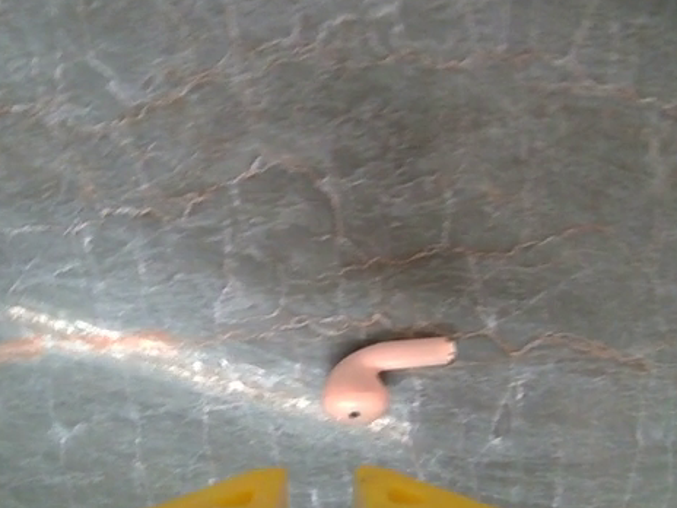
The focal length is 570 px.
camera to the surface at x=78, y=75 distance pls
Reply in plain English.
4.8 inches or so.
distance from camera to the table located at x=51, y=135? Reply in plain English.
Roughly 4.9 inches.
What depth would a depth sensor at the camera report for the surface at x=648, y=64? Reply in plain English.
It's roughly 4.6 inches from the lens.
Please compute the straight-line distance between the surface at x=78, y=75 and the table located at x=51, y=135. Reply in plain English.
I'd say 0.6 inches.
what is distance of the surface at x=219, y=291 to the camera
Reply in plain English.
5.2 inches.
depth of the surface at x=279, y=140
Reply in plain English.
4.9 inches, roughly.
How far away from the viewer does the surface at x=101, y=137 sit? Reply in plain English.
The depth is 4.9 inches.
